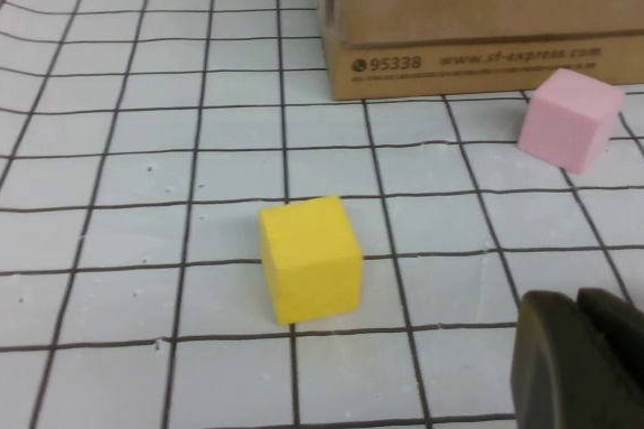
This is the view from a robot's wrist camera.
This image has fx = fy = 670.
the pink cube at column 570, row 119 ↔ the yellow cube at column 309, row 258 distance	16.5cm
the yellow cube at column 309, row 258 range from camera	25.9cm
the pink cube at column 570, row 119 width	4.6cm
